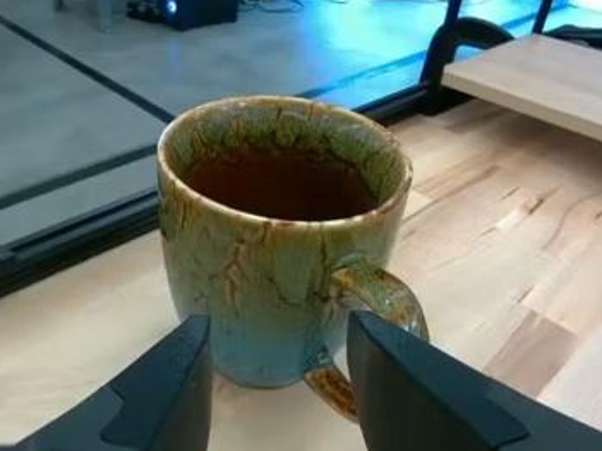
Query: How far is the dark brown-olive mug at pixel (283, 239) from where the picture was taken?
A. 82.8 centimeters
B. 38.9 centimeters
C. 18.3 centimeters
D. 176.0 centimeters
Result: C
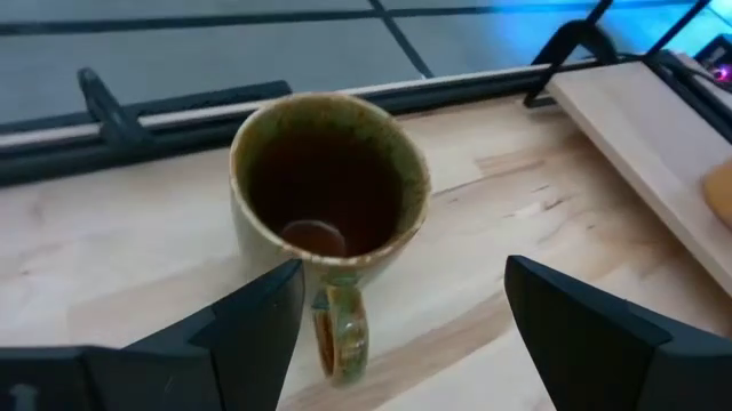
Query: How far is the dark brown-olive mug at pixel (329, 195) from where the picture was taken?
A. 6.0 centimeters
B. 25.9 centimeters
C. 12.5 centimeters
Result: B
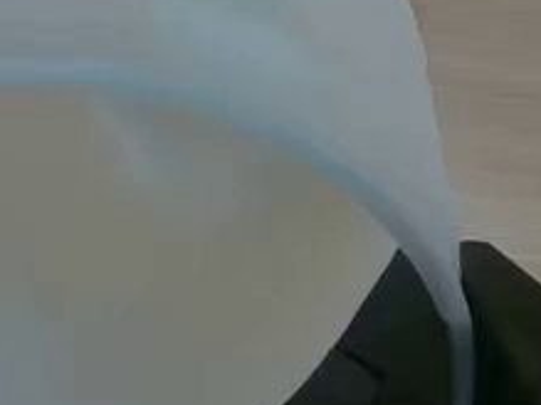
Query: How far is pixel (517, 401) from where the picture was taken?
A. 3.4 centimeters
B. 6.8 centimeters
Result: B
